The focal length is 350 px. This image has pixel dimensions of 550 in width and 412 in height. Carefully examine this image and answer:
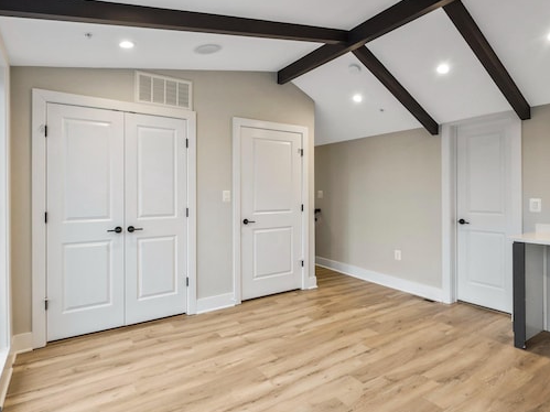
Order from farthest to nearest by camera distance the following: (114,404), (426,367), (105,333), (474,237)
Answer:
(474,237)
(105,333)
(426,367)
(114,404)

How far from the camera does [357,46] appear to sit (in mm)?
3010

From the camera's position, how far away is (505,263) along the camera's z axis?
351cm

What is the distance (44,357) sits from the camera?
269cm

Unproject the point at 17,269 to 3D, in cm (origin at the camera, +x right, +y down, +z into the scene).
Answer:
(-201, 49, 277)

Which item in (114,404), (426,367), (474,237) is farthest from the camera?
(474,237)

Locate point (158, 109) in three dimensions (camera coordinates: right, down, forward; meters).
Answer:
(-1.11, -0.92, 3.34)

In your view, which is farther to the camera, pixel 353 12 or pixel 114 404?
pixel 353 12

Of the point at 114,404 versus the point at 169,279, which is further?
the point at 169,279

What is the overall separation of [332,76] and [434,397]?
3080 mm

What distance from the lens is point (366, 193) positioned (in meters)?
4.86

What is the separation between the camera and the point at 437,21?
103 inches

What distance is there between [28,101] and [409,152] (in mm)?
3878

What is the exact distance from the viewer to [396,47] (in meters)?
3.05

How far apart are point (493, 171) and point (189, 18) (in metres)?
3.18

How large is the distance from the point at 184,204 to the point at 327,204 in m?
2.70

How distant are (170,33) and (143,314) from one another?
2.47 meters

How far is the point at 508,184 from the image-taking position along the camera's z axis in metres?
3.42

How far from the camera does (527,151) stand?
3211 mm

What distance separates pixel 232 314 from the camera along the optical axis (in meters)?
3.58

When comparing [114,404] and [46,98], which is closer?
[114,404]

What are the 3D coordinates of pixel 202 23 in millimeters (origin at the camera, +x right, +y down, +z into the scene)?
(-504, -1267, 2408)

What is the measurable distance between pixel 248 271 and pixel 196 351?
1.31m
